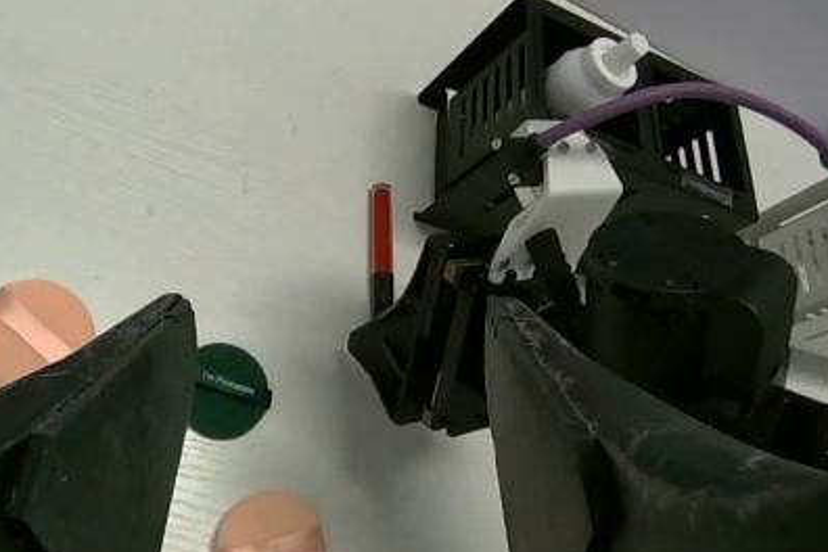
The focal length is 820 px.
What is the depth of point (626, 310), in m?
0.297
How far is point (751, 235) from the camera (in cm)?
72.3
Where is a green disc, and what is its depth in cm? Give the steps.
Position in the image: (231, 400)
Endpoints: (227, 438), (239, 347)
Apparent size = √((239 − 227)² + (438 − 347)²) = 92 px
Real size ≈ 5.0 cm
Distance from the camera = focal length × real size / apparent size = 820 × 5.0 / 92 = 44.6 cm
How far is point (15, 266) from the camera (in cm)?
42.2
